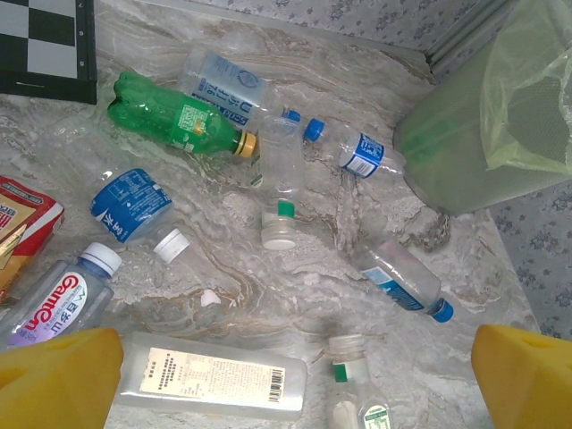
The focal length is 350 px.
claw alignment to the white printed label at pixel [209, 379]: Left 7.2 centimeters, then down 18.4 centimeters
left/right shift for the blue cap at pixel [315, 129]: Right 2.9 centimeters
the white cap at pixel [98, 254] horizontal side vs hand: Left
axial distance tip to the yellow cap at pixel [247, 145]: 34.8 centimeters
